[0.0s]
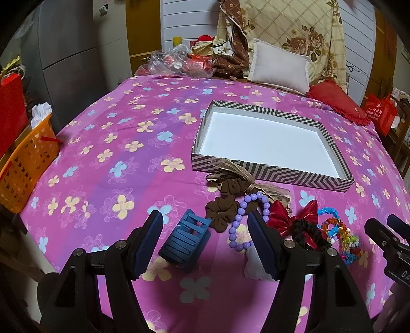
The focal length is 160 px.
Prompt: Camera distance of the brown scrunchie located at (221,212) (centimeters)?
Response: approximately 20 cm

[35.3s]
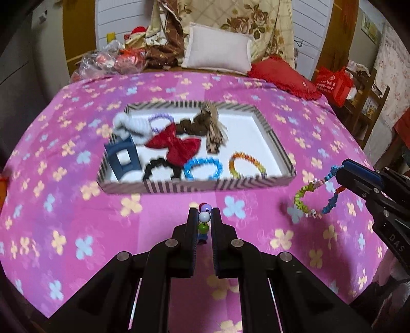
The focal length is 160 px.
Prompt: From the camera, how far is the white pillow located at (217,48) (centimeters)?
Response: approximately 70 cm

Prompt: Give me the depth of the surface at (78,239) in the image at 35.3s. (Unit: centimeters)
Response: approximately 17 cm

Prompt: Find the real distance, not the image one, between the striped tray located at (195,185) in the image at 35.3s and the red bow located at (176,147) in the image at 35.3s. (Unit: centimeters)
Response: approximately 8 cm

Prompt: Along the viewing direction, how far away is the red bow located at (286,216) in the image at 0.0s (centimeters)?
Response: approximately 19 cm

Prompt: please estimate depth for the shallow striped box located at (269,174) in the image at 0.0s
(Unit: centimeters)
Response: approximately 24 cm

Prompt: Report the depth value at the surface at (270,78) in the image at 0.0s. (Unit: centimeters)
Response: approximately 75 cm

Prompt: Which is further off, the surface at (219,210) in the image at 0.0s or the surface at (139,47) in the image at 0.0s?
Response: the surface at (139,47) in the image at 0.0s

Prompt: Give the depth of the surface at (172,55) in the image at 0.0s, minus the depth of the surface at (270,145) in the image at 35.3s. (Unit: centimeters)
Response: 46 cm

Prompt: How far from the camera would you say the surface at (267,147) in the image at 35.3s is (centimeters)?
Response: approximately 33 cm

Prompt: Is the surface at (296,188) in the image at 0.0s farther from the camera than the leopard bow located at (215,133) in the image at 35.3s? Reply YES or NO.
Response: NO

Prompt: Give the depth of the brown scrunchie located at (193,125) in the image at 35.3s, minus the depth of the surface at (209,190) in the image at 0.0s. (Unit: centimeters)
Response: 7 cm

